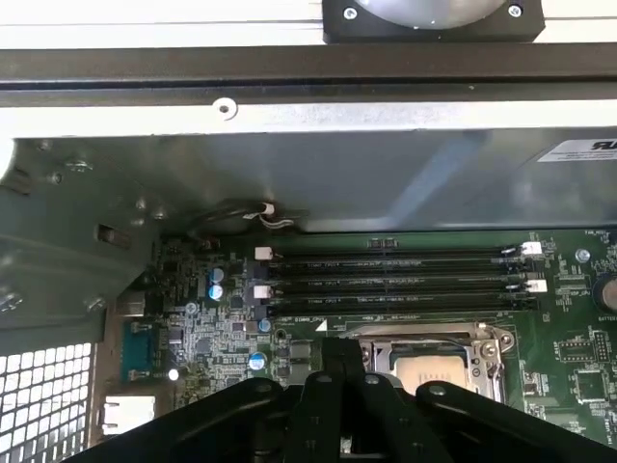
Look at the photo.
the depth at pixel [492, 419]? It's 0.092 metres away.
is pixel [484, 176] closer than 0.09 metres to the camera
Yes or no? no
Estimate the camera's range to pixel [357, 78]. Looks like 0.076 metres.
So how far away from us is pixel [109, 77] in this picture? About 0.075 metres from the camera.
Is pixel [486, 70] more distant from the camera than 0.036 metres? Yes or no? yes
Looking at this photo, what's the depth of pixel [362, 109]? That's 0.076 metres.
